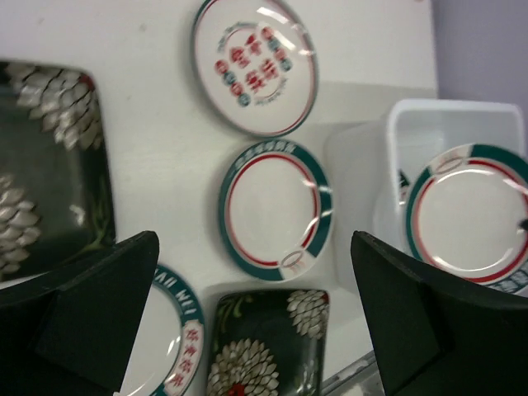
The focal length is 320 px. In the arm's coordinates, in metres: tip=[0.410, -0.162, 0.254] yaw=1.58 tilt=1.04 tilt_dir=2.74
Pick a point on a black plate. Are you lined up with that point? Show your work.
Black plate: at (270, 332)
Where the gripper would land, going straight down: (134, 222)
Error right in the image ≈ 0.185 m
Error up in the image ≈ -0.161 m
Image right, in the arm's axes = (cos(yaw), sin(yaw)) = (cos(1.58), sin(1.58)) = (-0.009, 1.000)
Image up, in the arm's axes = (-sin(yaw), cos(yaw)) = (-1.000, -0.009)
Move = error right × image right + error up × image up = 0.185 × (-0.009, 1.000) + (-0.161) × (-1.000, -0.009) = (0.159, 0.186) m
New position = tip + move = (0.410, -0.162) + (0.159, 0.186) = (0.569, 0.024) m
Distance to move = √(0.159² + 0.186²) = 0.245 m
Lined up (within 0.02 m)? 0.245 ≥ 0.02, so no
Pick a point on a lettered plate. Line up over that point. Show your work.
Lettered plate: at (466, 208)
Where the gripper would land, going straight down: (134, 222)
Error right in the image ≈ 0.371 m
Error up in the image ≈ 0.014 m
Image right, in the arm's axes = (cos(yaw), sin(yaw)) = (cos(1.58), sin(1.58)) = (-0.009, 1.000)
Image up, in the arm's axes = (-sin(yaw), cos(yaw)) = (-1.000, -0.009)
Move = error right × image right + error up × image up = 0.371 × (-0.009, 1.000) + 0.014 × (-1.000, -0.009) = (-0.017, 0.371) m
New position = tip + move = (0.410, -0.162) + (-0.017, 0.371) = (0.393, 0.209) m
Distance to move = √((-0.017)² + 0.371²) = 0.371 m
Already lined up (within 0.02 m)? 0.371 ≥ 0.02, so no
